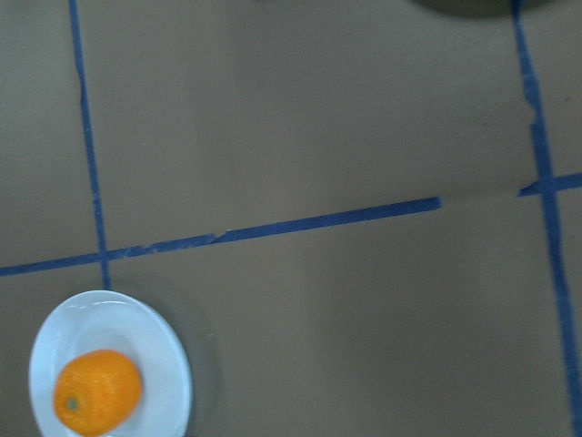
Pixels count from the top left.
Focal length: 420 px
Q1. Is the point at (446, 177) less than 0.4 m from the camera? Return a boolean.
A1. true

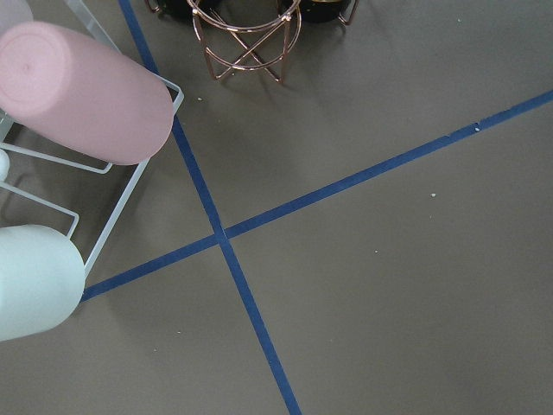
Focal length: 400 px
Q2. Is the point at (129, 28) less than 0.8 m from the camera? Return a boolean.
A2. true

